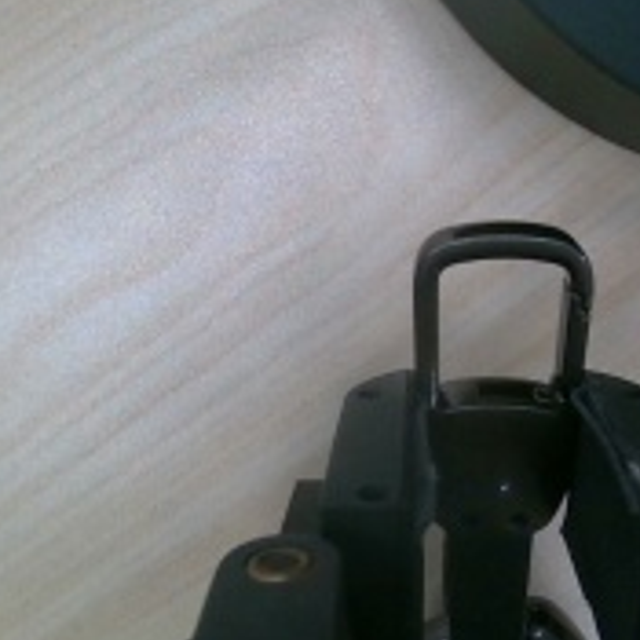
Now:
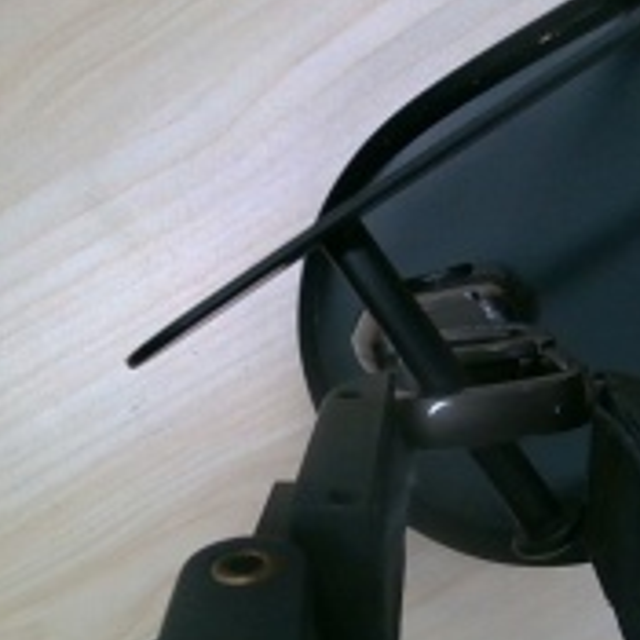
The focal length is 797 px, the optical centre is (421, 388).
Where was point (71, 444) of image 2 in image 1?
out of view
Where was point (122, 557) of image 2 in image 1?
out of view
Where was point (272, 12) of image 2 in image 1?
out of view
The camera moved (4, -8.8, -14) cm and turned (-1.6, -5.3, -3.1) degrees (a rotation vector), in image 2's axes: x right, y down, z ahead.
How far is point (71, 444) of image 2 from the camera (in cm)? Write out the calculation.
Match in image 1: out of view, so can't triangulate
Depth ~ 27.2 cm
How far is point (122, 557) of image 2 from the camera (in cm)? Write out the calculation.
Match in image 1: out of view, so can't triangulate
Depth ~ 27.9 cm
